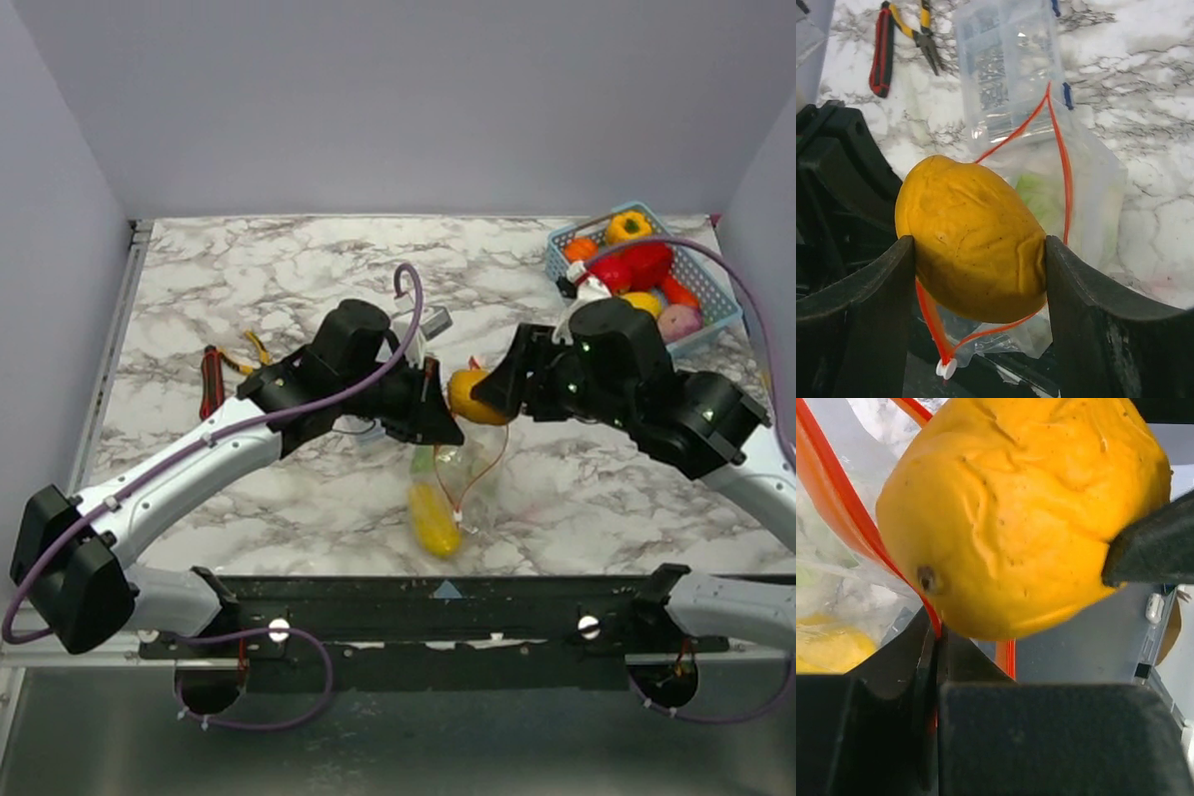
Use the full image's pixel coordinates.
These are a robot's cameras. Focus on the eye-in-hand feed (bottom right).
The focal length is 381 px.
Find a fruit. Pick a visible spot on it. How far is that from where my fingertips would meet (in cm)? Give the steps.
Where the fingertips would meet: at (938, 616), depth ~ 14.9 cm
Fruit: at (1019, 496), depth ~ 6.9 cm
Forward = object depth - fingertip depth = 6.9 - 14.9 = -8.0 cm
Right of the fingertips ~ 1.8 cm
Down from the fingertips ~ -3.2 cm
Straight-line distance = sqrt(forward**2 + right**2 + down**2) = sqrt((-8.0)**2 + 1.8**2 + (-3.2)**2) = 8.8 cm
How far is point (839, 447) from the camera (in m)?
0.345
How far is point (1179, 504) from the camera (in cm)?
7.3
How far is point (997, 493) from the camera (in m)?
0.068
